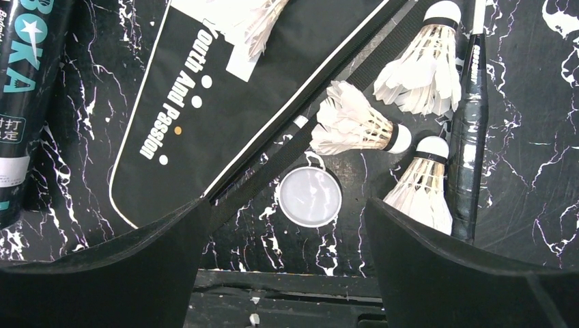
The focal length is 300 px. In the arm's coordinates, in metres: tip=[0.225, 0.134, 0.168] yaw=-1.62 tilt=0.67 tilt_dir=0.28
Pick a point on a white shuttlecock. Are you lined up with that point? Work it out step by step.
White shuttlecock: at (352, 128)
Going straight down, the gripper lands at: (327, 152)
Gap right in the picture ≈ 0.027 m
Gap up in the picture ≈ 0.030 m
Picture right, in the arm's axes = (cos(yaw), sin(yaw)) = (cos(-1.62), sin(-1.62)) = (-0.049, -0.999)
Picture up, in the arm's axes = (-sin(yaw), cos(yaw)) = (0.999, -0.049)
Move = gap right × picture right + gap up × picture up = 0.027 × (-0.049, -0.999) + 0.030 × (0.999, -0.049) = (0.029, -0.028) m
Target = tip + move = (0.225, 0.134) + (0.029, -0.028) = (0.254, 0.106) m
Length of the move = √(0.029² + (-0.028)²) = 0.040 m
Lined up (within 0.02 m)? 0.040 ≥ 0.02, so no
